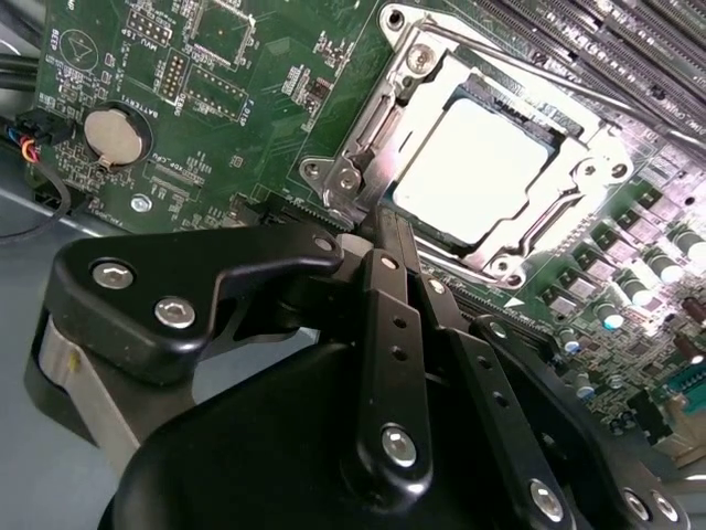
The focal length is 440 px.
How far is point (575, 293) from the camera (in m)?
0.176
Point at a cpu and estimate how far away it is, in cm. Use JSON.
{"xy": [471, 172], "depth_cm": 14.9}
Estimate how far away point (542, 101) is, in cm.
14.1
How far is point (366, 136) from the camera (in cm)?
14.6
